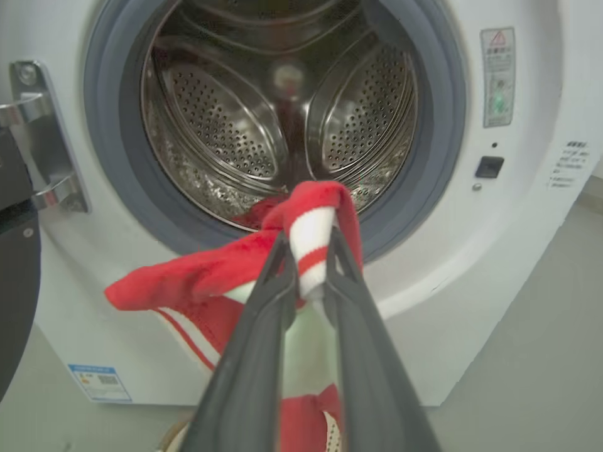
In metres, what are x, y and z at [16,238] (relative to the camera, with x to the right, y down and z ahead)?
(-0.240, 0.010, 0.263)

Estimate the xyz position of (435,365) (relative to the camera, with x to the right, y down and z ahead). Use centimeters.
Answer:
(20.4, 21.4, 46.3)

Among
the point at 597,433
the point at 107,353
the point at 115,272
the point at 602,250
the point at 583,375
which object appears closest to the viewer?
the point at 115,272

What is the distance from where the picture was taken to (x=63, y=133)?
276mm

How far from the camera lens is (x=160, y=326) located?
1.317 ft

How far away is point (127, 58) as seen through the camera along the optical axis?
246 mm

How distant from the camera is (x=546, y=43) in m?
0.221

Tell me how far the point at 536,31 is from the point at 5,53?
0.418m

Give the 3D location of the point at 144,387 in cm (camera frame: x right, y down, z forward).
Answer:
(-24.4, 25.1, 49.2)

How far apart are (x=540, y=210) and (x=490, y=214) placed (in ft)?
0.151

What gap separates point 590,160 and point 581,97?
67 mm

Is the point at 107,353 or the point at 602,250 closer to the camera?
the point at 107,353

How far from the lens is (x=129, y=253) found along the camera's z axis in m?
0.359

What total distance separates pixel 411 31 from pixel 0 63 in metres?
0.326

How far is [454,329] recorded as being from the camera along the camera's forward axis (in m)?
0.410

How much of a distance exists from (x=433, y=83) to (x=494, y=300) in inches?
11.11

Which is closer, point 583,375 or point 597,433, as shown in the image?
point 597,433

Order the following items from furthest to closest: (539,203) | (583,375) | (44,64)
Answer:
(583,375), (539,203), (44,64)

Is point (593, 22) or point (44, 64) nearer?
point (593, 22)

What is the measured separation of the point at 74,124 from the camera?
0.904 feet

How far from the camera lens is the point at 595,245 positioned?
994 mm

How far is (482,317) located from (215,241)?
1.171 feet

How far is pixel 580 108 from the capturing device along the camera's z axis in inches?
9.43
